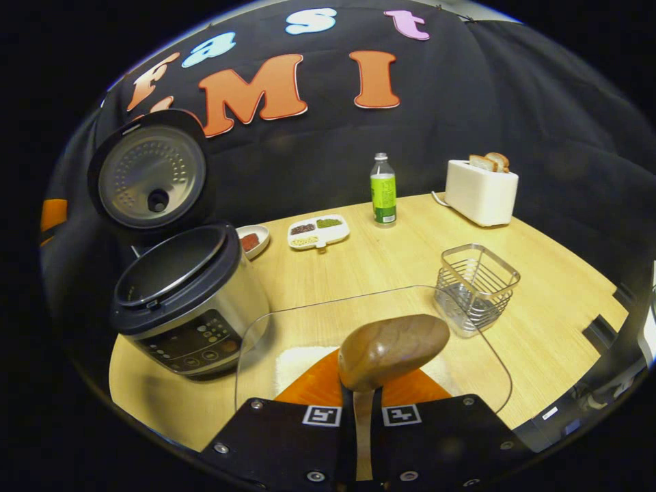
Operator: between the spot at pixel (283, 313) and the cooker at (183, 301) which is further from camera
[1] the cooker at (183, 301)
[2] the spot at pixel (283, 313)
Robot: [2]
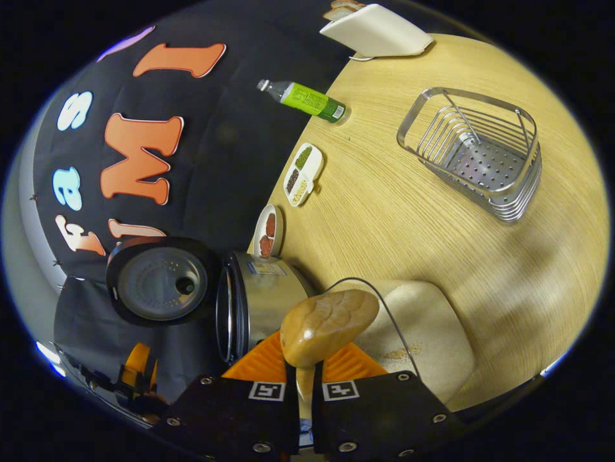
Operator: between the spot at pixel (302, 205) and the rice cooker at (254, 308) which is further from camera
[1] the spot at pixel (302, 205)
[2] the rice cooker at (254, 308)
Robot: [1]
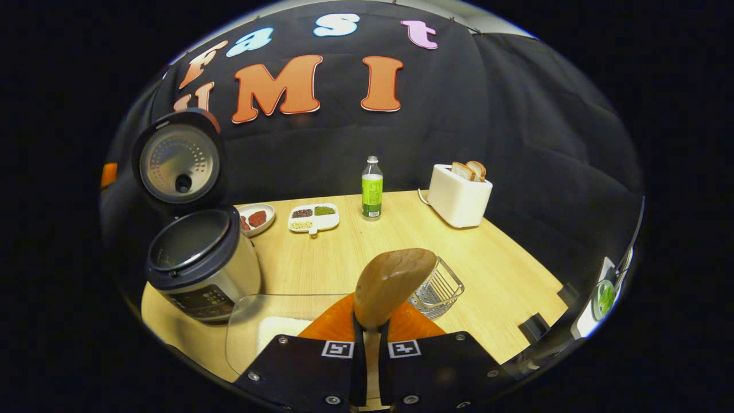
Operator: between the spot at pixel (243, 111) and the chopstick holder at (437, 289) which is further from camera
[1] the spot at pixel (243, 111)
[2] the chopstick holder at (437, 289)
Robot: [1]
